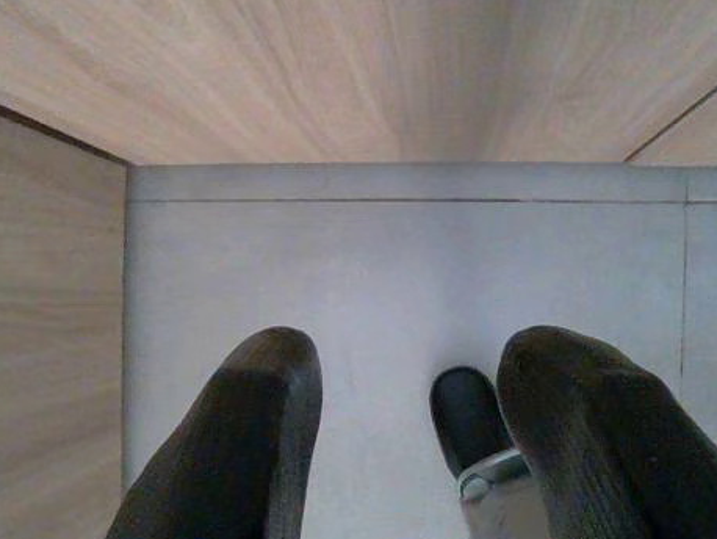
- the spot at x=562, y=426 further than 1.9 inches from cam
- yes
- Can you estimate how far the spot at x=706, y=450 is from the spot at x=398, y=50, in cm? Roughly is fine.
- approximately 31 centimeters
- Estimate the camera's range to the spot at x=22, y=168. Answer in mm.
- approximately 512 millimeters
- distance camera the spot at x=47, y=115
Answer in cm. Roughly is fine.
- approximately 48 centimeters
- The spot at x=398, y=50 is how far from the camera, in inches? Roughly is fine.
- approximately 14 inches
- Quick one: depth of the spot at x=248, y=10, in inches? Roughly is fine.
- approximately 12 inches
